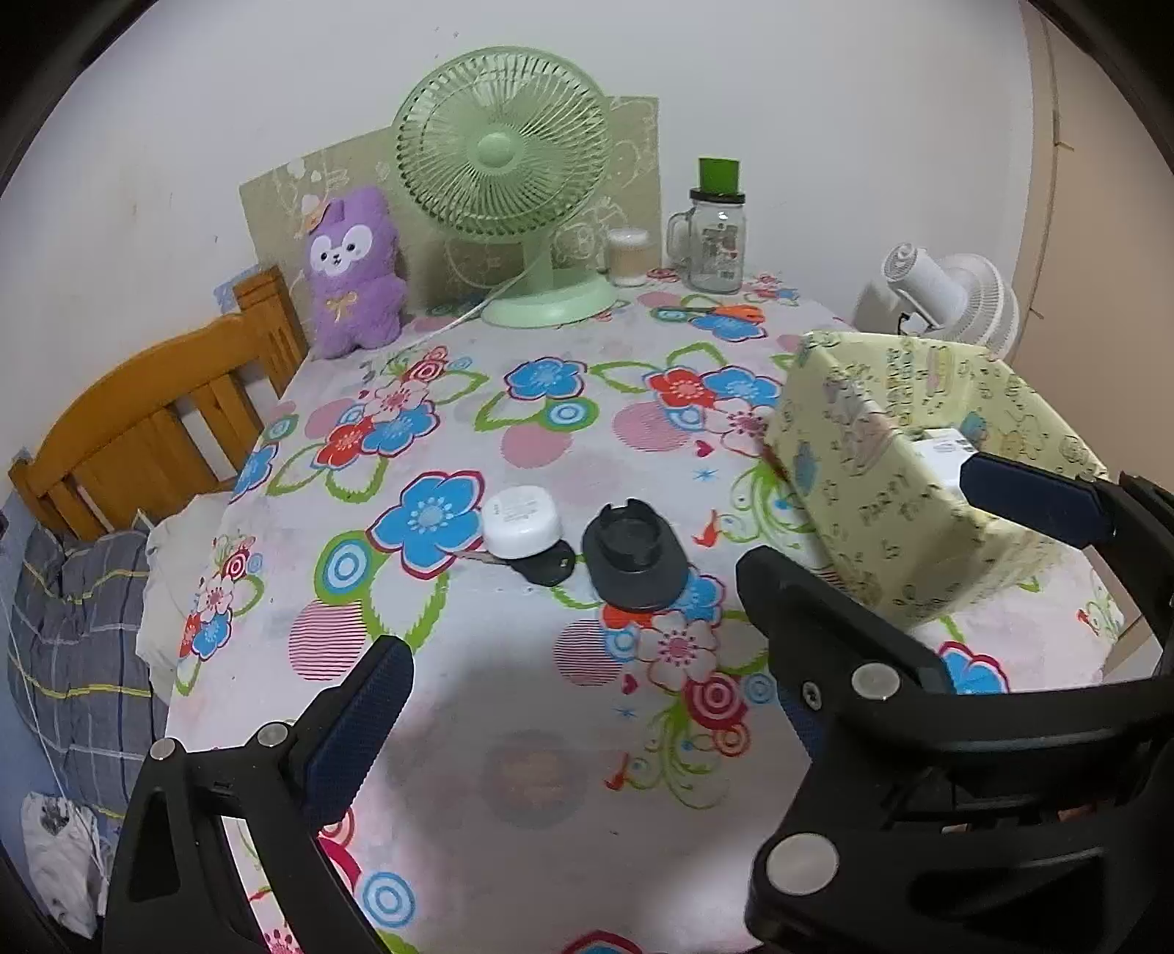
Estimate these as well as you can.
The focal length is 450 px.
**Question:** Give the depth of the yellow cartoon-print basket relative to the camera. Give it in millimeters.
**Answer:** 158

**Question:** Is the white rounded cap near (519, 518) small enough across to fit a 28 millimetres opening?
**Answer:** no

**Question:** depth check: the green fan vs the white rounded cap near (519, 518), which is farther
**Answer:** green fan

**Question:** How far does the purple plush toy lie from the point of view of this shot in millimeters?
**Answer:** 446

